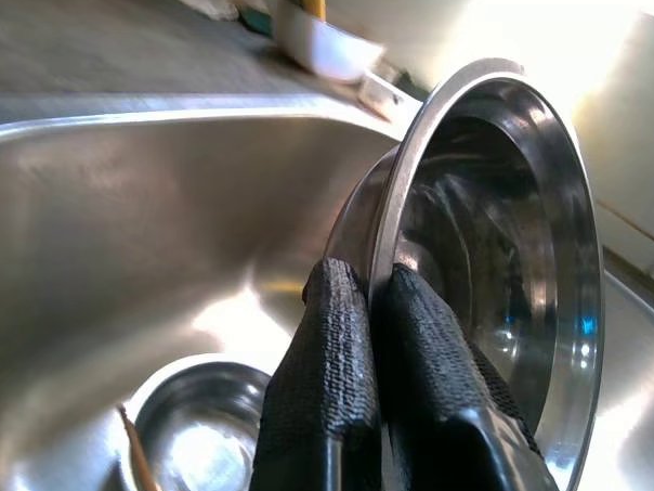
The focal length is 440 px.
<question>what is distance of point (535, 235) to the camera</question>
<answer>0.194 metres.</answer>
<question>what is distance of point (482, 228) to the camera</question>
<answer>0.189 metres.</answer>
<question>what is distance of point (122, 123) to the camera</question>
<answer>0.253 metres.</answer>
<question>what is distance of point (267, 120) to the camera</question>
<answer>0.352 metres.</answer>
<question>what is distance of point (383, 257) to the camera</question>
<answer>0.091 metres.</answer>
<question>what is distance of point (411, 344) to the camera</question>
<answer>0.070 metres.</answer>
